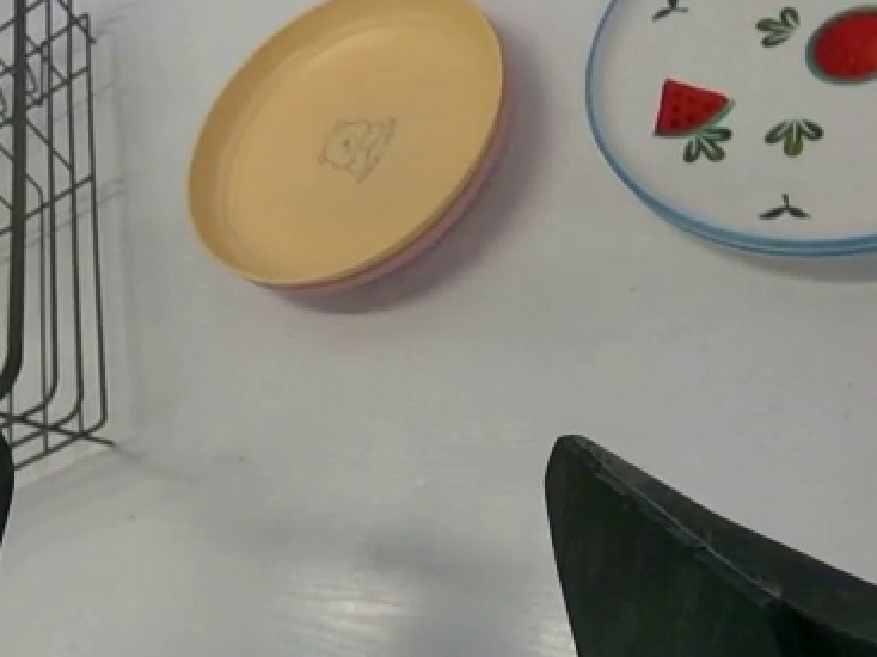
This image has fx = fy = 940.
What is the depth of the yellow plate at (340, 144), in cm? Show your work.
True span ~ 19.9 cm
Edge pixels: (222, 259), (477, 4)
Apparent span = sqrt((477 - 222)**2 + (259 - 4)**2) = 361 px
Depth = focal length * true span / apparent span = 940 * 19.9 / 361 = 51.8 cm
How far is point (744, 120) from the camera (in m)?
0.41
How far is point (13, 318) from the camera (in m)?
0.50
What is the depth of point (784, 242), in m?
0.37
